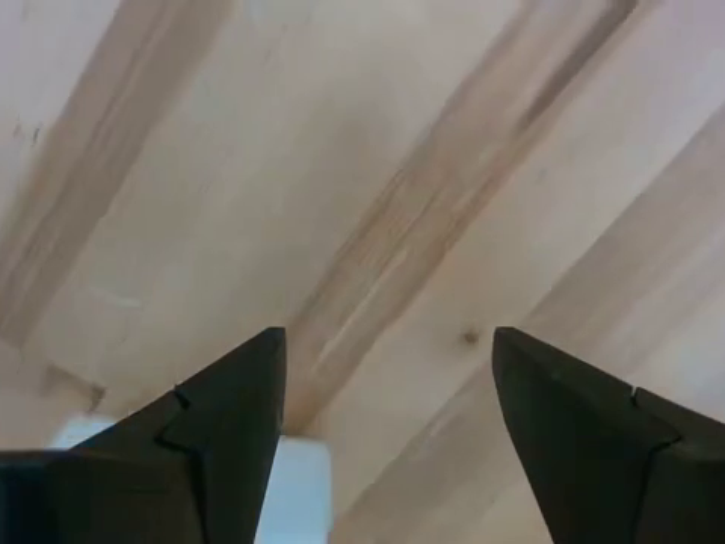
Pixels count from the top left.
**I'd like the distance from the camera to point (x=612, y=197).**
Close to 5.4 inches.

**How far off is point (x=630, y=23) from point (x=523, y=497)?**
Looks like 6.0 inches.

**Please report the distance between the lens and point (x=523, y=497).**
Looks like 7.0 inches.

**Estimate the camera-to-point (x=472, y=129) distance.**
That's 4.9 inches.

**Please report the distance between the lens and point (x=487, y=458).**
It's about 6.6 inches away.

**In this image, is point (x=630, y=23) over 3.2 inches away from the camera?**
yep

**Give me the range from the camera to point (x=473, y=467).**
About 6.7 inches.

